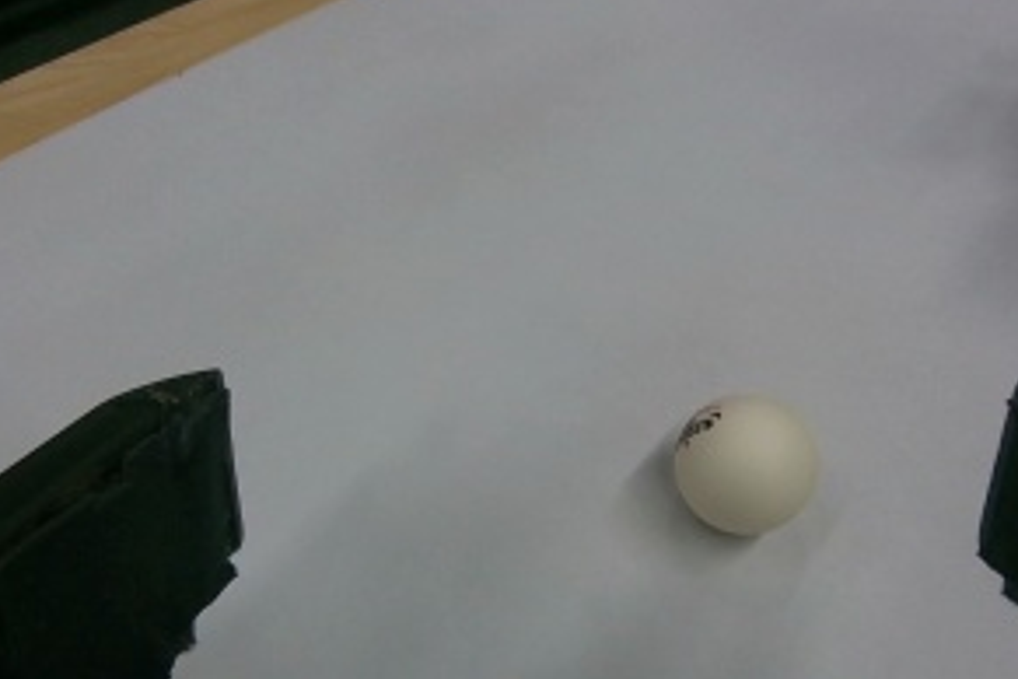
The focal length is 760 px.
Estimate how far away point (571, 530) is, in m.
0.228
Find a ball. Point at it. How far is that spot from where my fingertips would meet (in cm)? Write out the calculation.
Where the fingertips would meet: at (603, 425), depth ≈ 11.4 cm
Ball: at (743, 463), depth ≈ 20.3 cm
Forward = object depth - fingertip depth = 20.3 - 11.4 = 8.9 cm
Right of the fingertips ≈ 4.5 cm
Down from the fingertips ≈ 1.6 cm
Distance = sqrt(forward^2 + right^2 + down^2) = sqrt(8.9^2 + 4.5^2 + 1.6^2) = 10.1 cm
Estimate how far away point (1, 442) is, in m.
0.240
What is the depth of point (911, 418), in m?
0.257
